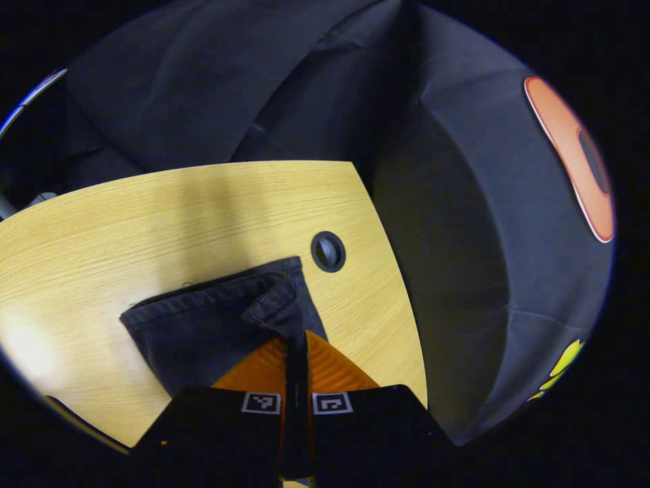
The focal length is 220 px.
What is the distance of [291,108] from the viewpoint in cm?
40.4

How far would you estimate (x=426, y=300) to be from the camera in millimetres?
359

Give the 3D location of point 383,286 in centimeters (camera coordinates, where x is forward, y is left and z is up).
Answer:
(34.2, -9.8, -7.8)

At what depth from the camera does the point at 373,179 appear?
390 mm

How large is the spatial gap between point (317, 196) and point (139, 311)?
0.890 ft

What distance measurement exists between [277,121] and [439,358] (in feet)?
2.308

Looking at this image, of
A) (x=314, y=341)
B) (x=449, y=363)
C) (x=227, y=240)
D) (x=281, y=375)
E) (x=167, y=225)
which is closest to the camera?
(x=281, y=375)

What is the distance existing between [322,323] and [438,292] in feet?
0.718

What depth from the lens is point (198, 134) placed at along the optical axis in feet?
1.377

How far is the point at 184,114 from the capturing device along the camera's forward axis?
14.61 inches

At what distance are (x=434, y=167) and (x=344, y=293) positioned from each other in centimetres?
24.1

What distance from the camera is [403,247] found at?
1.242 ft

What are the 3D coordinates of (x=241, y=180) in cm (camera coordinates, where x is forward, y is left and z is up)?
(23.2, 9.7, 8.6)

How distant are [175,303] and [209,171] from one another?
0.165 m

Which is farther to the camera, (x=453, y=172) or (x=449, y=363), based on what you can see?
(x=449, y=363)

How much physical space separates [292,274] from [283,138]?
0.414 meters

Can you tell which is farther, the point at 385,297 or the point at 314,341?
the point at 385,297

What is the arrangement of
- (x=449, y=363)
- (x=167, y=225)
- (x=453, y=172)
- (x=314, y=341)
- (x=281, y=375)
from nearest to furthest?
(x=281, y=375) < (x=314, y=341) < (x=167, y=225) < (x=453, y=172) < (x=449, y=363)

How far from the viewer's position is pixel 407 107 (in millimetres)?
261

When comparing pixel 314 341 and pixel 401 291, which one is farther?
pixel 401 291

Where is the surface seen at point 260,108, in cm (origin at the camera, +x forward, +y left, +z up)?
(39.4, 13.8, 35.8)

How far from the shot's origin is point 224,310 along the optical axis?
0.173m

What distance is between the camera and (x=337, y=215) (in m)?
0.320
